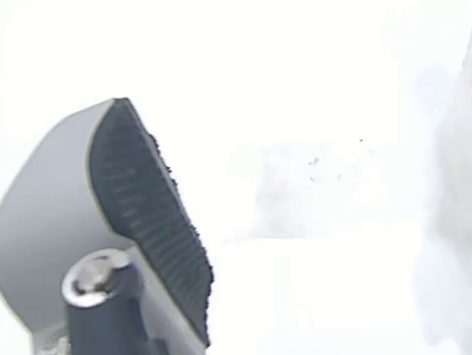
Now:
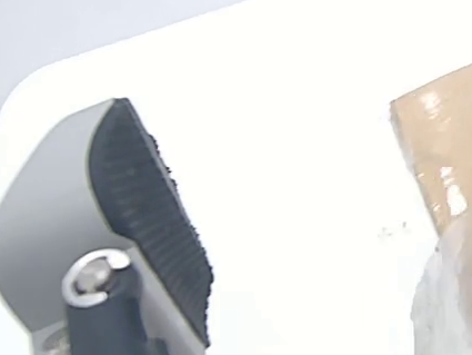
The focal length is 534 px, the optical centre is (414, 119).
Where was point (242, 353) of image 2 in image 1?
[236, 141]
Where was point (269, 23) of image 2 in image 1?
out of view
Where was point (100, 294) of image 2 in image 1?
on the gripper
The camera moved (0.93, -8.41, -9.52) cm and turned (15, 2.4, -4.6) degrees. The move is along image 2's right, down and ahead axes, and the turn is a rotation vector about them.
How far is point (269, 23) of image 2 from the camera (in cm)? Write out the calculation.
Same point in image 1: out of view, so can't triangulate
Depth ~ 51.4 cm
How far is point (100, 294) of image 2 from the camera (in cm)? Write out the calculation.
Same point in image 1: it moves with the camera, so can't triangulate
Depth ~ 8.1 cm
